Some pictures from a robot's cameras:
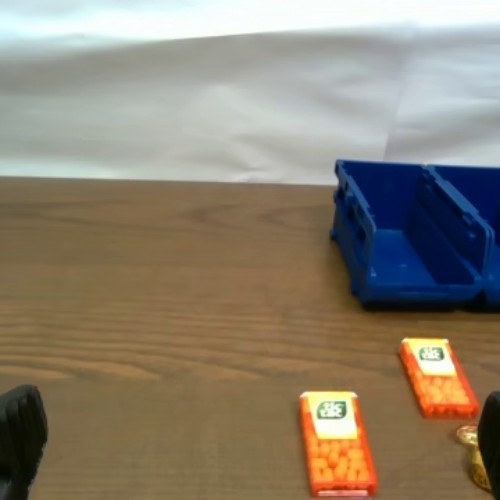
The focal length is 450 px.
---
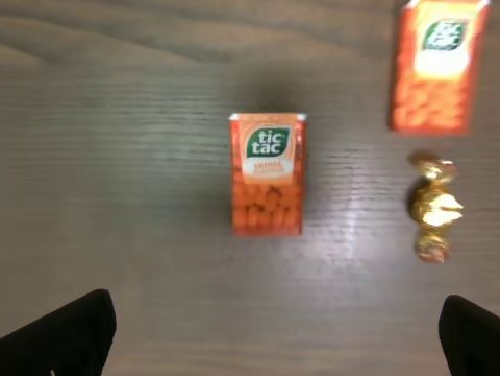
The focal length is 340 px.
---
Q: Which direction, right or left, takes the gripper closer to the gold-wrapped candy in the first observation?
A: right
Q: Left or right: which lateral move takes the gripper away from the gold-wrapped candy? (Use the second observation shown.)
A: left
